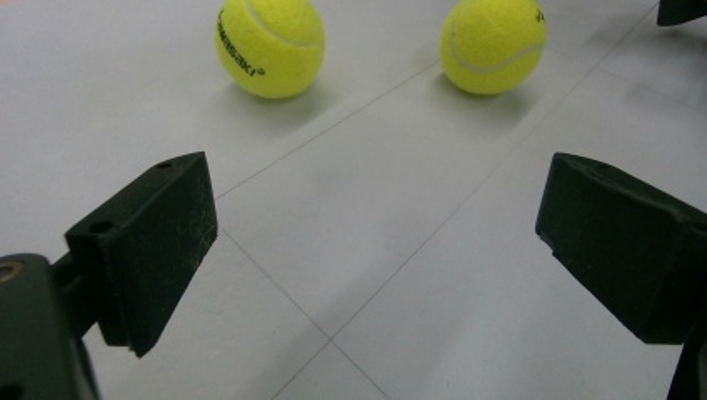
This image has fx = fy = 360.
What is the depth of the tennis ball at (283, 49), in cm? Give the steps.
Real span ≈ 6.0 cm
Endpoints: (217, 49), (322, 49)
Span in the image = 322 − 217 = 105 px
Depth = focal length × real span ÷ span in the image = 360 × 6.0 ÷ 105 = 20.6 cm
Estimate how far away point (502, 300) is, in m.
0.16
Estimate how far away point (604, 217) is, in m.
0.07
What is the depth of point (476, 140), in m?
0.22
